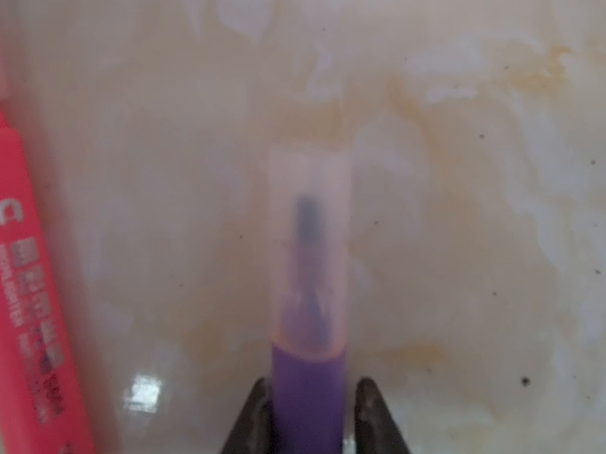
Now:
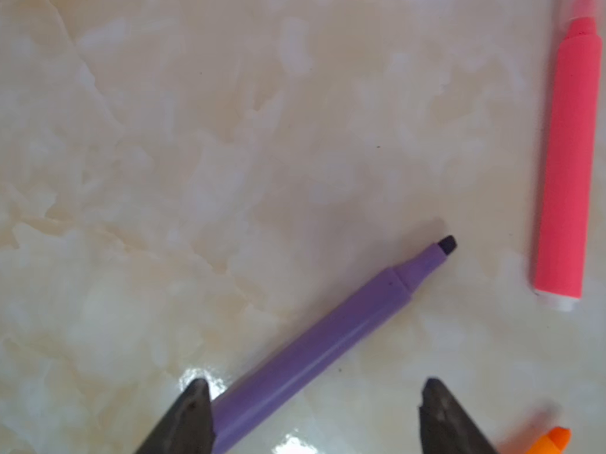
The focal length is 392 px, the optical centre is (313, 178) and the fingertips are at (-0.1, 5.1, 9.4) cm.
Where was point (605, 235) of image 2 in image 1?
[148, 427]
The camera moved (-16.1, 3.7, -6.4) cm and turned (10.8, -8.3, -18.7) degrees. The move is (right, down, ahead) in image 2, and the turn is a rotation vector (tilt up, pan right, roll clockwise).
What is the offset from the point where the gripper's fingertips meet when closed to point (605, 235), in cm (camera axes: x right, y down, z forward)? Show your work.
Match in image 1: (148, 427)
Lens distortion: small
Without the rotation = (148, 427) rotated by (-10.8, 8.3, 18.7) degrees = (107, 456)
Shift in x = 107 - 605 = -498 px
Pixels from centre = 107 - 313 = -206 px
Depth = (focal length * move right - pixels from centre * move ahead) / shift = (392 * (-16.1) - (-206) * (-6.4)) / (-498) = (-6311.2 - 1318.4) / (-498) = -7629.6 / (-498) = 15.3 cm
Right of the camera ~ 11.5 cm
Down from the camera ~ 2.1 cm
From the fingertips = (right, down, depth) - fingertips = (11.5, 2.1, 15.3) - (-0.1, 5.1, 9.4) = (11.6, -3.0, 5.9) cm
Would closing now pinch that exact spot? no
